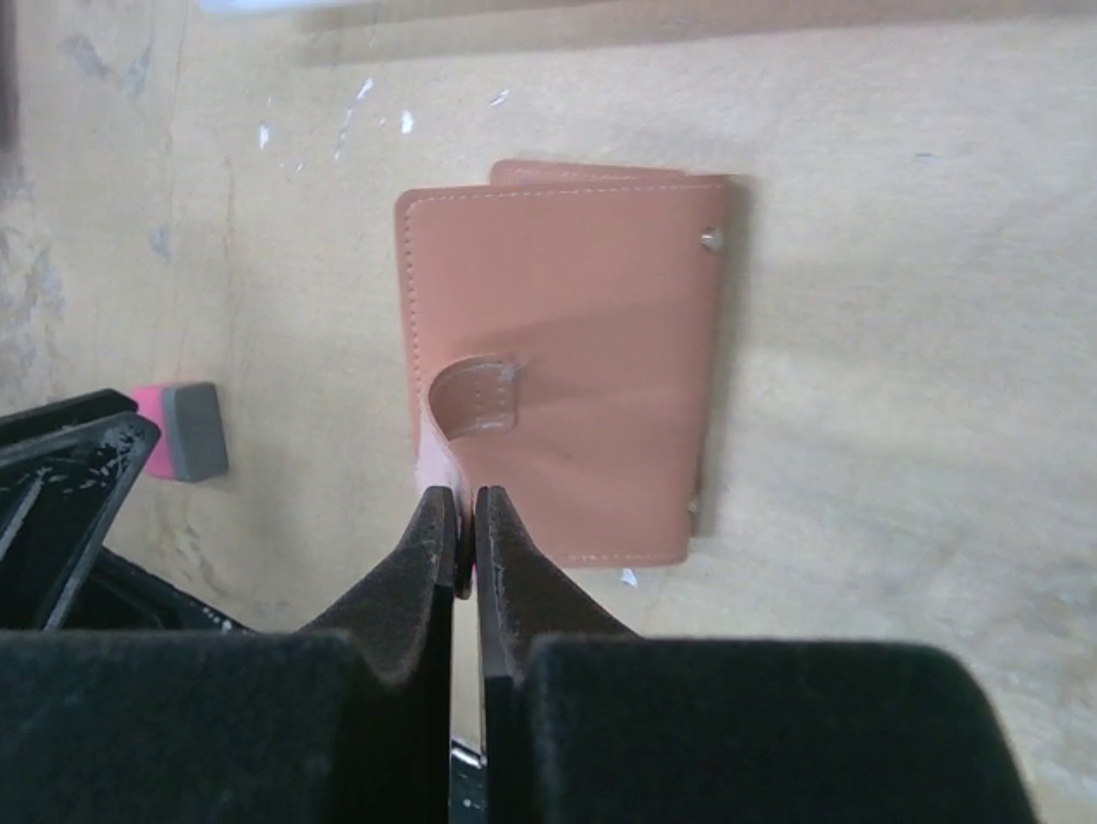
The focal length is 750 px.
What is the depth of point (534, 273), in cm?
18.7
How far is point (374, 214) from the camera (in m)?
0.264
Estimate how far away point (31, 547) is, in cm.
22.3
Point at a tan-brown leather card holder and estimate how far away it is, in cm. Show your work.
Location: (560, 259)
Endpoints: (406, 354), (708, 373)
Size in the image = √((708 − 406)² + (373 − 354)²) = 303 px
Actual size ≈ 8.0 cm
Distance = focal length × actual size ÷ size in the image = 750 × 8.0 ÷ 303 = 19.8 cm
